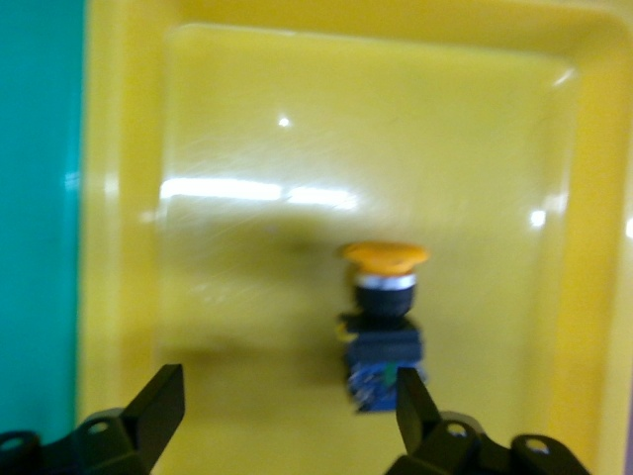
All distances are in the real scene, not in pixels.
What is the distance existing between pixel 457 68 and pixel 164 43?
5.91 inches

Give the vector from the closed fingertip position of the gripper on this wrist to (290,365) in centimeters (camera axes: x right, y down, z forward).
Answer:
(-0.4, 0.7, 3.9)

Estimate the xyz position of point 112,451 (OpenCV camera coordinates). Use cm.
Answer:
(-5.3, 5.5, 9.8)

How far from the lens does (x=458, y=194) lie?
0.207 m

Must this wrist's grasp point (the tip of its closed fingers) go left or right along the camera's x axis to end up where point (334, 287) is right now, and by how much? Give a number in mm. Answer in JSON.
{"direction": "right", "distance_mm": 19}

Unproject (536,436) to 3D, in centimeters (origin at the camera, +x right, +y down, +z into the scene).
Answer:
(5.7, 5.2, 10.0)

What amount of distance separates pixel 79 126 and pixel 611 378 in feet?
0.980

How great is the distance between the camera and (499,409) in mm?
217

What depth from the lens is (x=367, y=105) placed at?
0.653 ft

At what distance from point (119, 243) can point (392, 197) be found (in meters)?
0.135

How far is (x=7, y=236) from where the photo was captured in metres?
0.184

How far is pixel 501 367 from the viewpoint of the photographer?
8.49 inches

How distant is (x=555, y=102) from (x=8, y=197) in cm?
28.8

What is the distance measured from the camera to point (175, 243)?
0.191m

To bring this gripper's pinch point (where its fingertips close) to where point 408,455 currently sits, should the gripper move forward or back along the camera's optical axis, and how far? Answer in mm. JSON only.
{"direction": "back", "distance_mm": 74}

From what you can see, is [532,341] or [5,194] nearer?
[5,194]

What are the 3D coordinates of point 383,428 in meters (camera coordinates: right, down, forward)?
(0.036, 0.105, 0.211)

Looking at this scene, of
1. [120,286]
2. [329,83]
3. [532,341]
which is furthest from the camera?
[532,341]

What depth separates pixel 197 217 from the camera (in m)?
0.192

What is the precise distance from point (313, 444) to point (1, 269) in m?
0.181

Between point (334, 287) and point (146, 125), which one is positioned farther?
point (334, 287)

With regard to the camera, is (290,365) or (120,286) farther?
(290,365)

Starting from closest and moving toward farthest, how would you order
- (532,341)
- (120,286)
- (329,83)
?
(120,286) < (329,83) < (532,341)

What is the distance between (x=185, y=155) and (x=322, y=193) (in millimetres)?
71

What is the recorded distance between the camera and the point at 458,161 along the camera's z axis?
0.676ft

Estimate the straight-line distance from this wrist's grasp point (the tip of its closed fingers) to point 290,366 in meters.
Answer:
0.040

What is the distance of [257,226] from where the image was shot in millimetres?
196
